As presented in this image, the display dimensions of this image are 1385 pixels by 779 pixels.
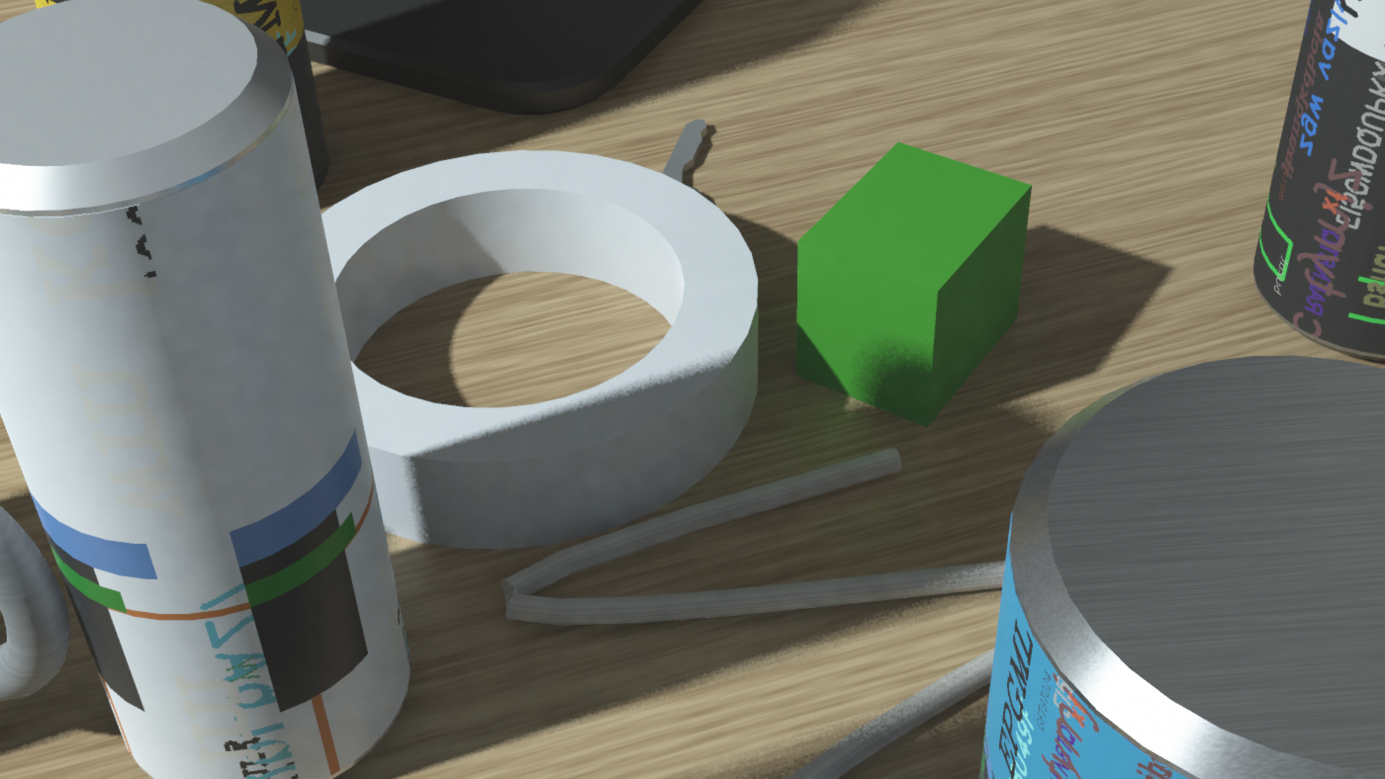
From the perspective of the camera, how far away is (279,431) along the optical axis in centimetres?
26.8

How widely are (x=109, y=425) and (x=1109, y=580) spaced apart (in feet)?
0.459

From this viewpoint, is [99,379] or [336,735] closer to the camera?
[99,379]

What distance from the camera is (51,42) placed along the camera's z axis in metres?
0.255

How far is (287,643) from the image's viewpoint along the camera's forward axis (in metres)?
0.292

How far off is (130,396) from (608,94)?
10.19 inches

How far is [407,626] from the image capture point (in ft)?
1.144

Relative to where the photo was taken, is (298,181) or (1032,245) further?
(1032,245)

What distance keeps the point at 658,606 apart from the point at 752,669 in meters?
0.022

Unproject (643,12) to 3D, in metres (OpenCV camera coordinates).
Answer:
(-0.014, -0.105, 0.504)

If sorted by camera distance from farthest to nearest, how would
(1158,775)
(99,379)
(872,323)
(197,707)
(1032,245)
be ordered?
(1032,245), (872,323), (197,707), (99,379), (1158,775)

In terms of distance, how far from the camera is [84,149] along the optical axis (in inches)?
9.20

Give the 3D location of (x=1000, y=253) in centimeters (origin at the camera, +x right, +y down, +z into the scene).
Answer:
(6.6, -2.9, 38.8)

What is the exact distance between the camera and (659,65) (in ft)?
1.646

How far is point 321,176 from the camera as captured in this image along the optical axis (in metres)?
0.461

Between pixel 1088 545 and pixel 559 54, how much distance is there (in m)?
0.311

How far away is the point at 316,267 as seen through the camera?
26.5cm

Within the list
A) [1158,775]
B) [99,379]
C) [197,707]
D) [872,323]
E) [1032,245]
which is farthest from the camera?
[1032,245]

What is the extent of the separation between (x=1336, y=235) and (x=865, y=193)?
0.326 feet

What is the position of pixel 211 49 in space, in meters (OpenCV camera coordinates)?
(-0.067, -0.047, 0.252)

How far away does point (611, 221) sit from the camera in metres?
0.415

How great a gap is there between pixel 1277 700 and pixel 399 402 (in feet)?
0.692

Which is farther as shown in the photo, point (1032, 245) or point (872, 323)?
point (1032, 245)
